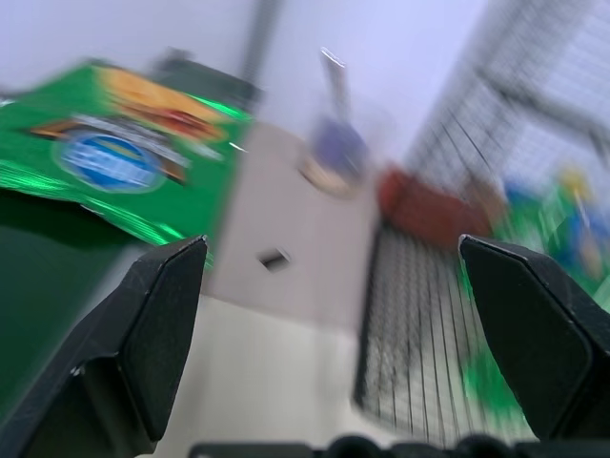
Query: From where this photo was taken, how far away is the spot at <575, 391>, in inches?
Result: Roughly 2.5 inches from the viewpoint.
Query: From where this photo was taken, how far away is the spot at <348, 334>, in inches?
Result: Roughly 13.3 inches from the viewpoint.
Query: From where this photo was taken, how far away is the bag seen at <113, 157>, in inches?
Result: Roughly 10.3 inches from the viewpoint.
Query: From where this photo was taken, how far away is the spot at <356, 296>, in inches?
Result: Roughly 15.1 inches from the viewpoint.
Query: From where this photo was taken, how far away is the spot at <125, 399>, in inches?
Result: Roughly 2.5 inches from the viewpoint.
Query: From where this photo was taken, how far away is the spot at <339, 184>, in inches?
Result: Roughly 20.2 inches from the viewpoint.
